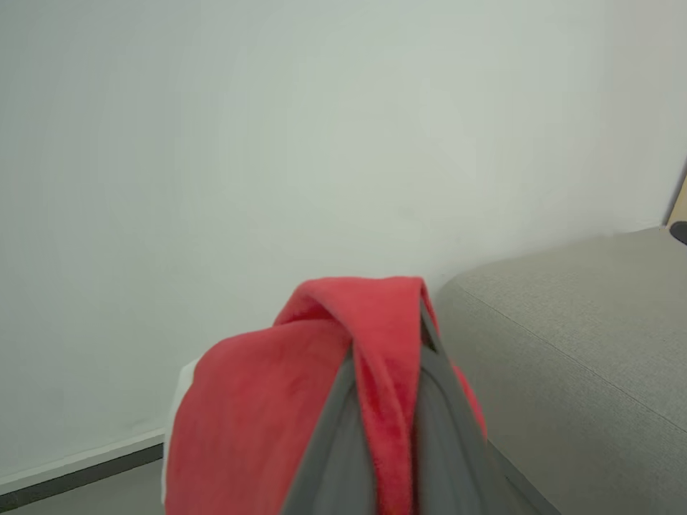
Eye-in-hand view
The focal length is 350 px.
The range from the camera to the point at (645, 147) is 1.099 metres.
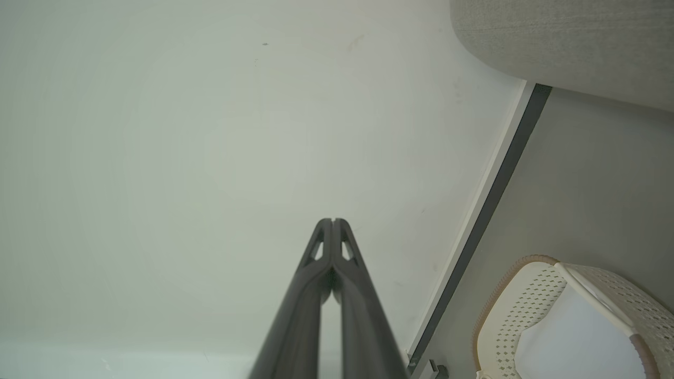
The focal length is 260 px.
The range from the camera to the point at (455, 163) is 0.605 metres.
